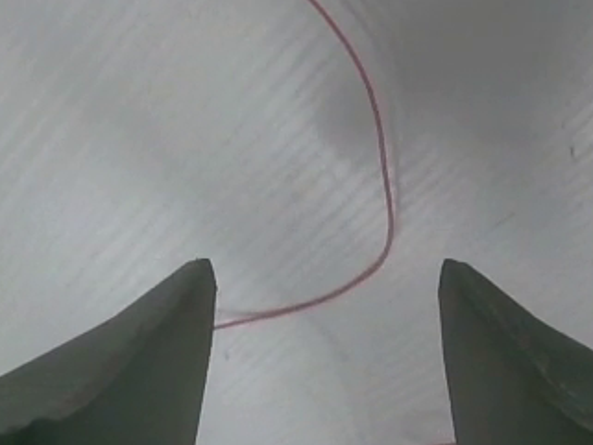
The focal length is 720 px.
Prompt: How far from the camera would you say point [307, 143] is? [millimetres]
Response: It's 194mm away.

Prompt: how far between point [8, 248] and point [196, 43]
[millimetres]
Response: Best guess: 97mm.

Prompt: Is point [26, 41] located more distant from the camera compared to point [8, 248]? (yes/no)
Response: No

Prompt: Which is farther out, point [128, 290] or point [196, 43]?
Response: Point [128, 290] is the more distant one.

Prompt: Tell me how far into the scene point [289, 298] sits, measured from the camera. [millimetres]
Response: Maybe 217mm.

